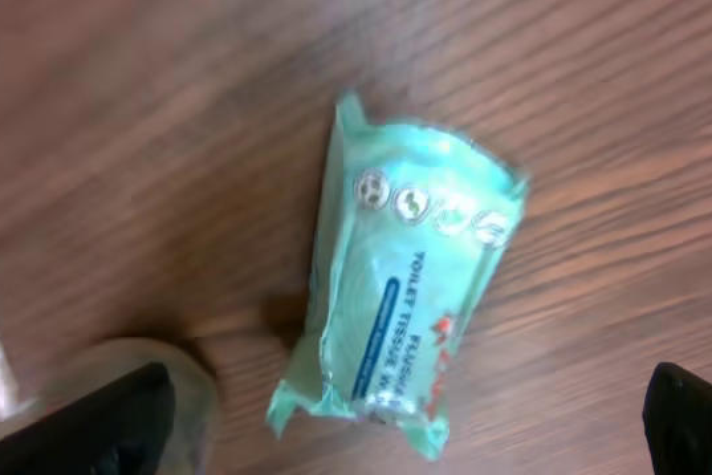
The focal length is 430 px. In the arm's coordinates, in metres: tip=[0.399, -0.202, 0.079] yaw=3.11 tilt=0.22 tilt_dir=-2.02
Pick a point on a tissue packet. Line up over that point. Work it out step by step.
Tissue packet: at (406, 277)
Where the gripper would land: (371, 298)
Offset right in the picture ≈ 0.012 m
Offset up in the picture ≈ 0.006 m
Picture right, in the arm's axes = (cos(yaw), sin(yaw)) = (cos(3.11), sin(3.11)) = (-1.000, 0.032)
Picture up, in the arm's axes = (-sin(yaw), cos(yaw)) = (-0.032, -1.000)
Move = offset right · picture right + offset up · picture up = 0.012 · (-1.000, 0.032) + 0.006 · (-0.032, -1.000) = (-0.012, -0.006) m
Target = tip + move = (0.399, -0.202) + (-0.012, -0.006) = (0.387, -0.208) m
Distance to move = √((-0.012)² + (-0.006)²) = 0.013 m
Lined up already (within 0.02 m)? 0.013 < 0.02, so yes
